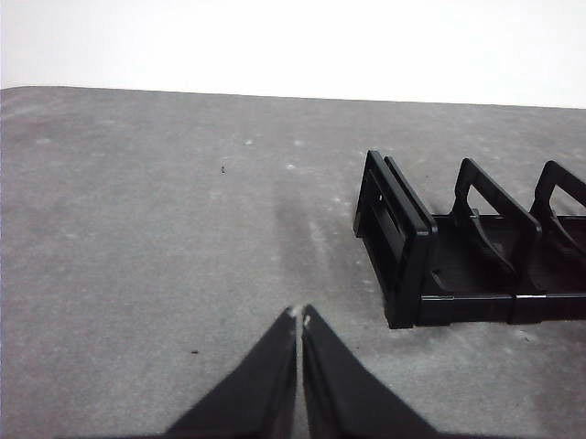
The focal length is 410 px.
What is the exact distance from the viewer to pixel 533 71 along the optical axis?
725 mm

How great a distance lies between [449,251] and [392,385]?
148 millimetres

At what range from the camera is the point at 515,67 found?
0.72 meters

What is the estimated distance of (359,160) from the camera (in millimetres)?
512

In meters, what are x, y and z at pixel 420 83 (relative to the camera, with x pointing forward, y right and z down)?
(0.722, 0.208, -0.236)

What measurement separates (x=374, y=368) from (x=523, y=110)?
2.183 feet

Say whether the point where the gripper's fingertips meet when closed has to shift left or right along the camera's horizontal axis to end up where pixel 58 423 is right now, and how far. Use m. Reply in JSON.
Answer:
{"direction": "left", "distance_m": 0.124}

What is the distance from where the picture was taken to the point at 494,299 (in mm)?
286

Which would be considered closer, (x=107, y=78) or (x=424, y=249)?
(x=424, y=249)

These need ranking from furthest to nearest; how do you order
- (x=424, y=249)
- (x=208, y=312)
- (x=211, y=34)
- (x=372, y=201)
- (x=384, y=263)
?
(x=211, y=34)
(x=372, y=201)
(x=384, y=263)
(x=208, y=312)
(x=424, y=249)

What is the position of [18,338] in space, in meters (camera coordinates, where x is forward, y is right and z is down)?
(0.254, -0.171, 0.073)

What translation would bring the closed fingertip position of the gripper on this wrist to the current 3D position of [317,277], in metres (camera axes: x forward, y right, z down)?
(0.197, 0.012, 0.015)

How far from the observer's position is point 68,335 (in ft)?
0.85

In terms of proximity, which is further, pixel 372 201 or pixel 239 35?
pixel 239 35

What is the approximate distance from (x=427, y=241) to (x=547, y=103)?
0.68m

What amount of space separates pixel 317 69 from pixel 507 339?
1.770ft

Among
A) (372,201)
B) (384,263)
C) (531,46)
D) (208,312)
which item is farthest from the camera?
(531,46)

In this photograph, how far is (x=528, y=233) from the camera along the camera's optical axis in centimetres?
26.6

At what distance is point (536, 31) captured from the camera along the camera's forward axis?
2.249 feet

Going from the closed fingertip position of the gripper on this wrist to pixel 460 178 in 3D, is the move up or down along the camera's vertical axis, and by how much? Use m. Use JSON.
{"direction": "up", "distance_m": 0.065}

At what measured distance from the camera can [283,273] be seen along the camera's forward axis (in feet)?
1.06

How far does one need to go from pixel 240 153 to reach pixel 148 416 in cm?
34.1

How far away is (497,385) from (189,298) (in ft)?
0.67

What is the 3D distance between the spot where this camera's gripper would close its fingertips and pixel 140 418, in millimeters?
146

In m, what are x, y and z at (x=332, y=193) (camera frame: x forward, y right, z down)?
(0.436, 0.034, -0.028)

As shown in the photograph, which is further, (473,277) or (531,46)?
(531,46)

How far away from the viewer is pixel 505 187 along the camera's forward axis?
1.572 feet
